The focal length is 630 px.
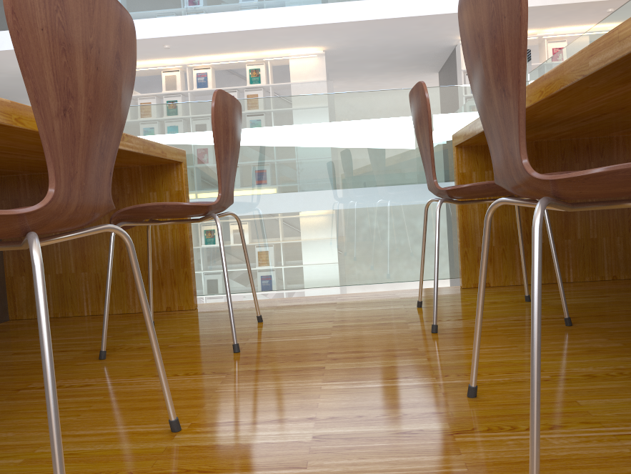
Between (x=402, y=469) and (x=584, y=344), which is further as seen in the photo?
(x=584, y=344)

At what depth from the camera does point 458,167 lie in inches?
96.8

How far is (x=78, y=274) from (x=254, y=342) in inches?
39.3

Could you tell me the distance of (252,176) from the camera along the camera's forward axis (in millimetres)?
2505

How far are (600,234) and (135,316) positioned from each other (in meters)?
1.79

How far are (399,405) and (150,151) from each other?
3.99 feet

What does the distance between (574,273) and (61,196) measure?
213cm

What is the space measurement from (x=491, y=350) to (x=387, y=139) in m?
1.21

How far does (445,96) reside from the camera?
250 centimetres

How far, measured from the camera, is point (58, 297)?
2.43 meters

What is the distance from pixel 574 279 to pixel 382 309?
2.78 ft

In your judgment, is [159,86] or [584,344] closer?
[584,344]

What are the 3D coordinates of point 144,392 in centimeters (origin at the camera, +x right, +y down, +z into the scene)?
(-36, 33, 134)

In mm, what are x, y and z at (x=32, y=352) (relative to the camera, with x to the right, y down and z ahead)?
(-812, 332, 1823)

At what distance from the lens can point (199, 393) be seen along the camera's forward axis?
1312mm

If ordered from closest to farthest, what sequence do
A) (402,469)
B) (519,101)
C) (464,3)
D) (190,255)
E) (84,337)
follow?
1. (519,101)
2. (402,469)
3. (464,3)
4. (84,337)
5. (190,255)

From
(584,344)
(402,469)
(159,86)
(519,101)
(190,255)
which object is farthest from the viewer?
(159,86)

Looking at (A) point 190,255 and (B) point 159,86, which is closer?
(A) point 190,255

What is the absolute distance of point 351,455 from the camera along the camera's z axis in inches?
37.1

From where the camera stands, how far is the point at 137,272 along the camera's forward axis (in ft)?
3.39

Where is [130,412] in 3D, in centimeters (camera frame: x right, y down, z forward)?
(-35, 34, 122)

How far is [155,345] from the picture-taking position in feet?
3.48

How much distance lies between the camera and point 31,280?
243cm
